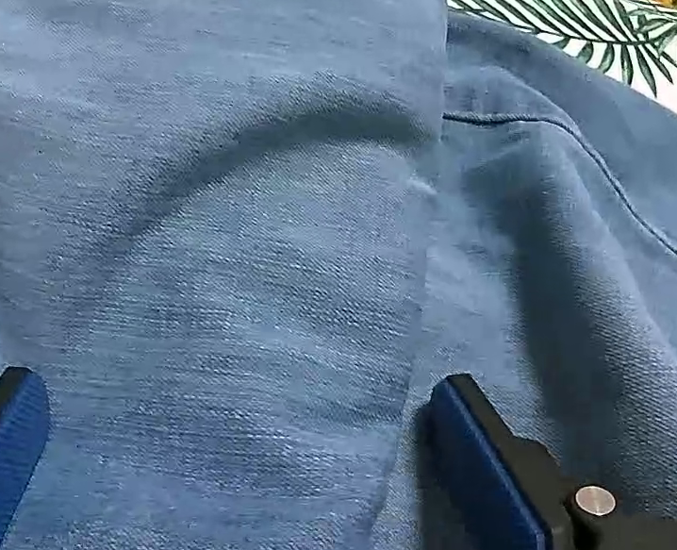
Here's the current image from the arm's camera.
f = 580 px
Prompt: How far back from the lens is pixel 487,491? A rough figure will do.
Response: About 9 centimetres.

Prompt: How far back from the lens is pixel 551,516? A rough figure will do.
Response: About 8 centimetres.

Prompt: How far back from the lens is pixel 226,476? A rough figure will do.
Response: About 10 centimetres.

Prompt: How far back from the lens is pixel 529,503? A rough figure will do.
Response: About 8 centimetres.

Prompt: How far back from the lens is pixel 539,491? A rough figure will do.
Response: About 8 centimetres.

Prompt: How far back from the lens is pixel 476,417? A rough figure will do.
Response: About 10 centimetres.

